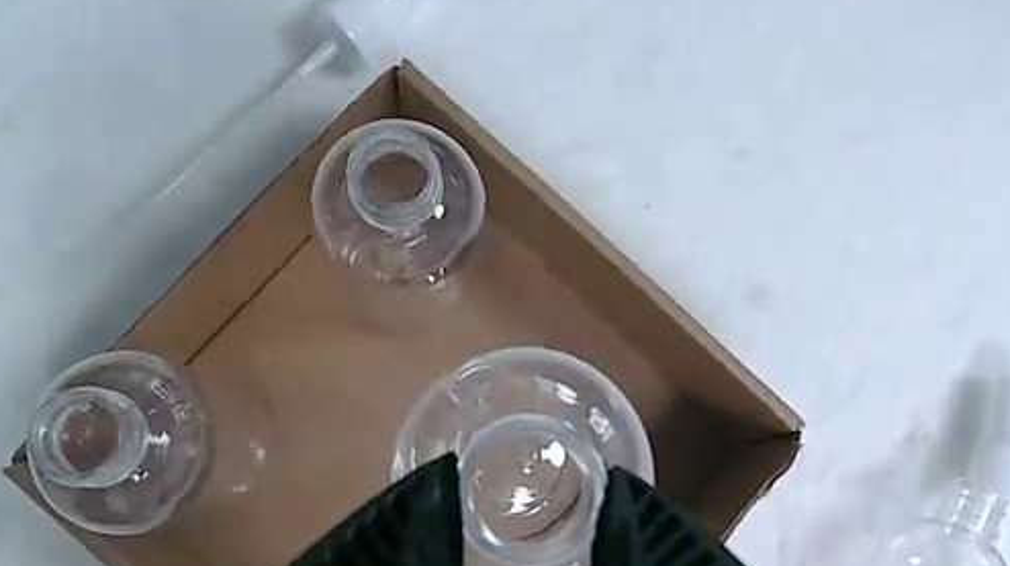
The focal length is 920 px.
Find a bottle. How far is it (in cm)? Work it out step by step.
Location: (127, 444)
Opposite edges: (108, 535), (177, 371)
Span in the image = √((177 - 108)² + (535 - 371)²) = 178 px
True span ≈ 3.9 cm
Distance from the camera = focal length · true span / span in the image = 920 · 3.9 / 178 = 20.2 cm
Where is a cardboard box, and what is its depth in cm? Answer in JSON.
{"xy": [264, 311], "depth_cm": 30.3}
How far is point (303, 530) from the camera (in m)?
0.299
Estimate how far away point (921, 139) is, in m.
0.329
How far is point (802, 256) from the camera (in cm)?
32.1
